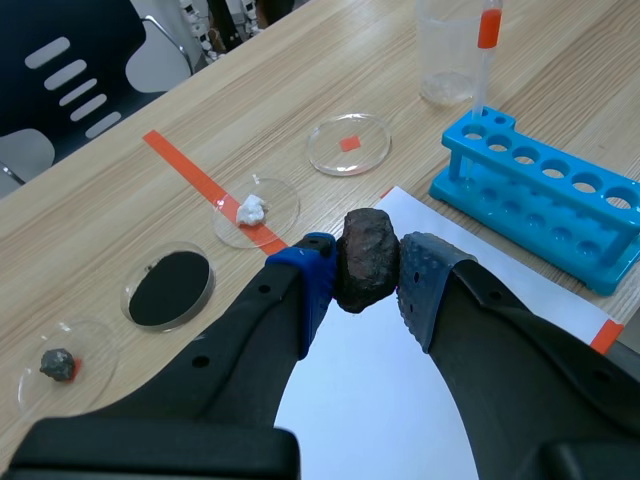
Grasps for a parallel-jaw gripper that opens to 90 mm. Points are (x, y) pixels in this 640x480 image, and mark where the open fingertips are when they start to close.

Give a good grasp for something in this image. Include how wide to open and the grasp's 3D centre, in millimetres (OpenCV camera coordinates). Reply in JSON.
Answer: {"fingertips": [[43, 377], [87, 359]], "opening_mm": 40, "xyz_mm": [-219, 103, 331]}

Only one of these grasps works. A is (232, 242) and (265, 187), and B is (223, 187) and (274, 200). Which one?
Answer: A

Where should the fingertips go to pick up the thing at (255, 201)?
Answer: [[237, 235], [267, 194]]

